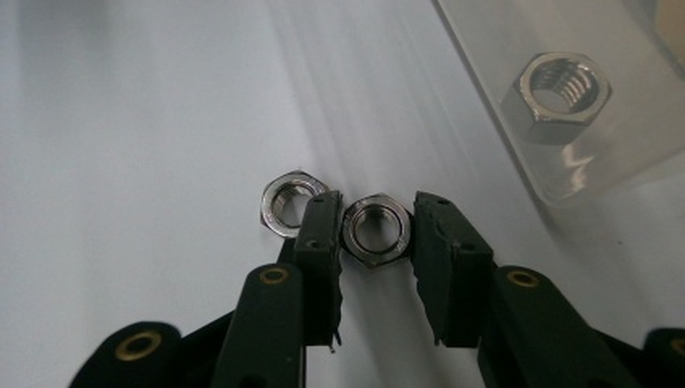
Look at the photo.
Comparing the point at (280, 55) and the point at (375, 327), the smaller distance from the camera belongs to the point at (375, 327).
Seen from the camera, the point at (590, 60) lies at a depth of 0.132 metres.
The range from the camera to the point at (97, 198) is 0.131 metres.
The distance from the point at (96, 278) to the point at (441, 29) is 0.160 metres.
